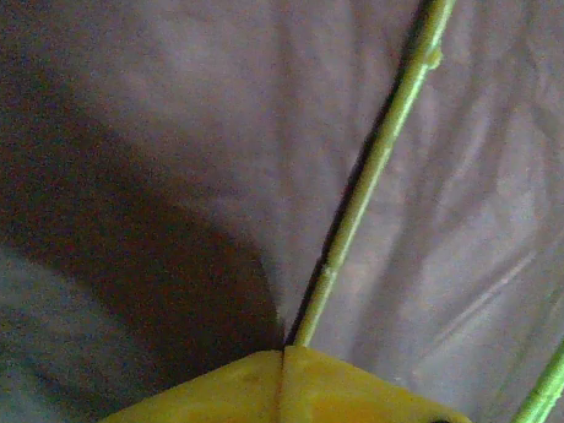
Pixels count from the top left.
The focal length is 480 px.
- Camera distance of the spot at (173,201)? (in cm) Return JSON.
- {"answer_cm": 6.6}
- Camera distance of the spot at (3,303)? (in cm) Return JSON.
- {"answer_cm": 6.0}
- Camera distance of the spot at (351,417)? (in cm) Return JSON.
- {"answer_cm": 7.4}
